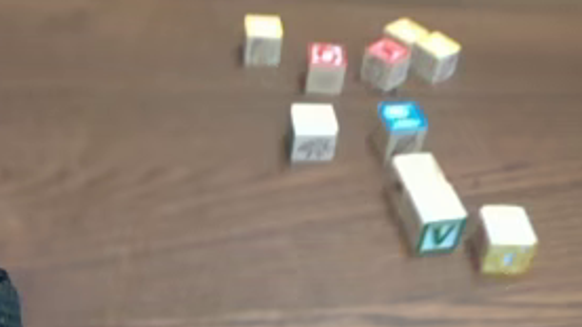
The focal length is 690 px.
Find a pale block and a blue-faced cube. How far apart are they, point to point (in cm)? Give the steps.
Pale block: at (311, 114), depth ≈ 47.8 cm
Blue-faced cube: at (433, 214), depth ≈ 42.1 cm
Offset in the image plane ≈ 9.8 cm
Depth offset = 47.8 - 42.1 = 5.7 cm
Distance = √(offset in the image plane² + depth offset²) = √(9.8² + 5.7²) = 11.3 cm
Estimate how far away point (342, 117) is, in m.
0.529
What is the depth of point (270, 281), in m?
0.390
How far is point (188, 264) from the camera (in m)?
0.390
